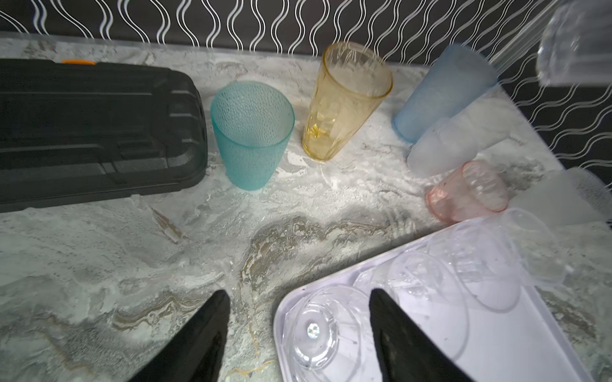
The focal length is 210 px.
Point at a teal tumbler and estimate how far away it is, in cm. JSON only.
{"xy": [251, 110], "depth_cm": 24.0}
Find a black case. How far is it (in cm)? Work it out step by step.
Pixel: (103, 128)
Endpoints: (103, 63), (103, 199)
Size in pixels = 199 - 63 = 136 px
True size ≈ 14.5 cm
Distance from the camera = focal length * true size / size in pixels = 210 * 14.5 / 136 = 22.4 cm
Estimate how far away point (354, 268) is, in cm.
27.0
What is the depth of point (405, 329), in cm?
7.3
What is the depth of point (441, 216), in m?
0.337
